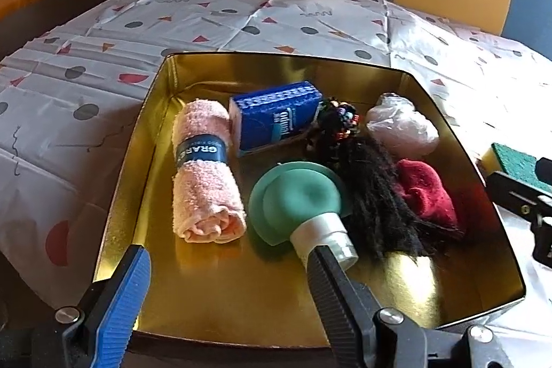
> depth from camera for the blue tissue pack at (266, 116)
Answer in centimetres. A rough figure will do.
The depth is 26 centimetres.
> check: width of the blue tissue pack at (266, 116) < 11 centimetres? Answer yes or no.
Yes.
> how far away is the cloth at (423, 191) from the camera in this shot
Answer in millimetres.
The cloth at (423, 191) sits about 210 millimetres away.
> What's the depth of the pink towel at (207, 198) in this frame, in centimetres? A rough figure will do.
21 centimetres.
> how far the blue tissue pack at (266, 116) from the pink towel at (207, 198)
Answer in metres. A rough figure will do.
approx 0.09 metres
